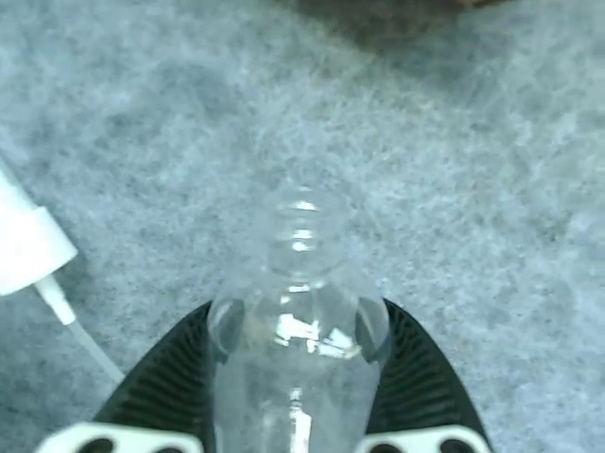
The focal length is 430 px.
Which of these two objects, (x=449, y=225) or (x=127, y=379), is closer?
(x=127, y=379)

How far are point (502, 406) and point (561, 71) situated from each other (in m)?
0.113

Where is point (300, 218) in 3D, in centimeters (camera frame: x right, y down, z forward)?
(-0.4, -0.2, 12.2)

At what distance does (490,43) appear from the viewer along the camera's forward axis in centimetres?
11.4

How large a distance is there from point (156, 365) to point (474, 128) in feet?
0.335

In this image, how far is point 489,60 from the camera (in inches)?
4.53

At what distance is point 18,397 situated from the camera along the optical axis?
15.3 cm

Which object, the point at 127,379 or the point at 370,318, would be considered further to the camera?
the point at 370,318

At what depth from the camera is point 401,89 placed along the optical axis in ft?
0.385

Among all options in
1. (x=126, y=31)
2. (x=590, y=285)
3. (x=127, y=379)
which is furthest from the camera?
(x=590, y=285)

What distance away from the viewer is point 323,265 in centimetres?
12.1

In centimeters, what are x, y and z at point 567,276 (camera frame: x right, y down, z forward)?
(8.1, 1.6, 13.6)

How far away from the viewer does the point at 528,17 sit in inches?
4.39

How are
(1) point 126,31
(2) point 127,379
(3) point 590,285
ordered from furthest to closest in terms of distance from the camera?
(3) point 590,285, (1) point 126,31, (2) point 127,379

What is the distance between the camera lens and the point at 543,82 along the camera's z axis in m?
0.117

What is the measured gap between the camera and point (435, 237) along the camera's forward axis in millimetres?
132

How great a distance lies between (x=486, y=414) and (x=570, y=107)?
108mm

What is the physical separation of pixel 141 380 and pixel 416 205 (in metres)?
0.087

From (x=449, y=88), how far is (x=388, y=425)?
8.7 centimetres

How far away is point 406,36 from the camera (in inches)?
4.45

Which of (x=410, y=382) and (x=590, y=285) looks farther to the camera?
(x=590, y=285)

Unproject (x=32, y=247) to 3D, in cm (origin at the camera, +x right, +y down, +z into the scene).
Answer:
(-7.6, 0.6, 11.6)

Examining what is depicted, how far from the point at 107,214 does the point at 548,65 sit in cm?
13.3
